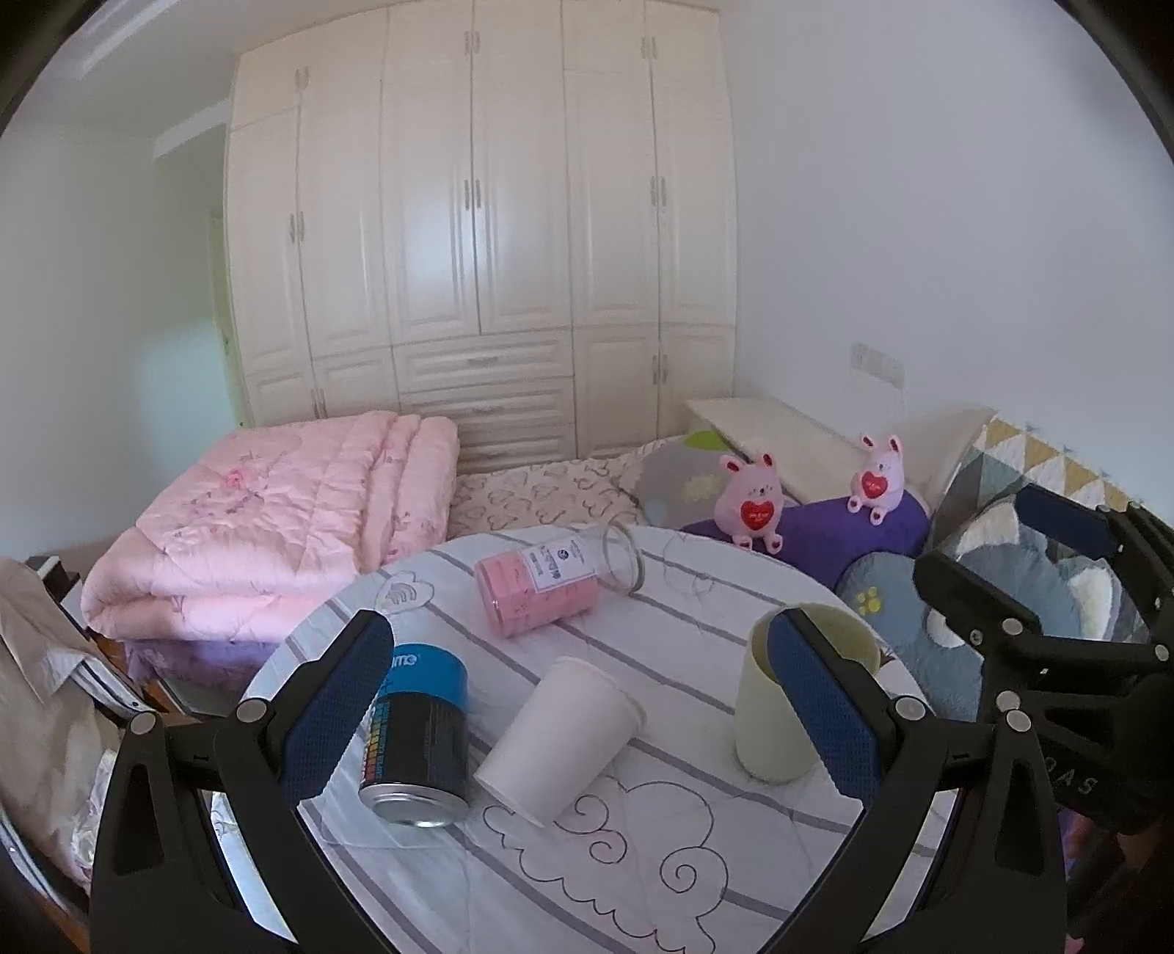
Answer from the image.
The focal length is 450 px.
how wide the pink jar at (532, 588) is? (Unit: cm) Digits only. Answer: 6.4
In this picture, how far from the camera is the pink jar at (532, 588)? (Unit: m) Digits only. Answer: 0.340
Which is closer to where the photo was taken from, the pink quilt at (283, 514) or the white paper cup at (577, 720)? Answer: white paper cup
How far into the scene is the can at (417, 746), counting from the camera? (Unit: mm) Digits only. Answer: 206
